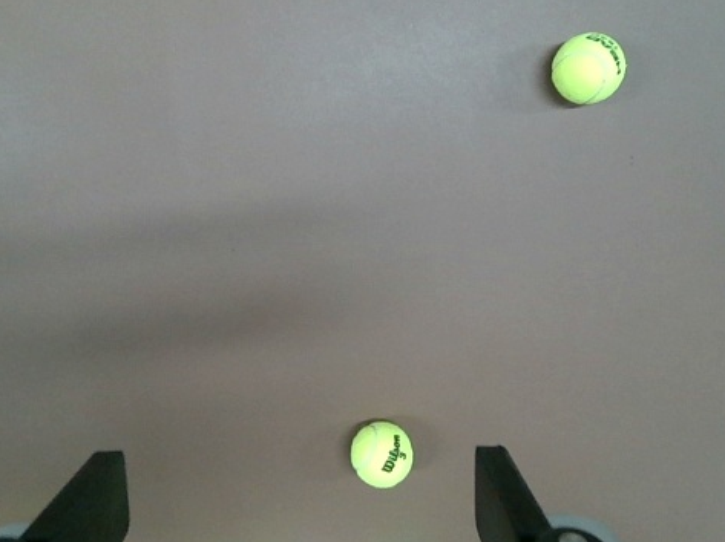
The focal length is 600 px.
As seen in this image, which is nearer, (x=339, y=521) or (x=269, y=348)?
(x=269, y=348)

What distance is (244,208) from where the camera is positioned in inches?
24.39

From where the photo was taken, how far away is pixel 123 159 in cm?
60.1

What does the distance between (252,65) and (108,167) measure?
0.184m

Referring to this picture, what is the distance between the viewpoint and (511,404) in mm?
692

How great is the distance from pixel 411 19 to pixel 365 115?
0.105 meters

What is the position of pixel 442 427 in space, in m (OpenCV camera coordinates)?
(0.091, 0.180, 0.695)

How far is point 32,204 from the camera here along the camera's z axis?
23.93 inches

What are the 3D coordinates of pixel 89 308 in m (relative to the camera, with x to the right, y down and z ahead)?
(-0.299, 0.041, 0.639)

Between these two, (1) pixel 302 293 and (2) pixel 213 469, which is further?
(2) pixel 213 469

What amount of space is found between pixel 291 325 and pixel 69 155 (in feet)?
0.965

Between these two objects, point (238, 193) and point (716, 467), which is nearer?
point (238, 193)

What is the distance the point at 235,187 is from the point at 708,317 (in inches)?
21.32

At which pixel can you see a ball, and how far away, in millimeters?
(379, 452), 642 millimeters

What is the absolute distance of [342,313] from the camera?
0.654m

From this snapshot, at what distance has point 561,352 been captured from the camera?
678 mm

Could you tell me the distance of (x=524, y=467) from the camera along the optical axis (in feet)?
2.341

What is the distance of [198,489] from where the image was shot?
2.303 ft
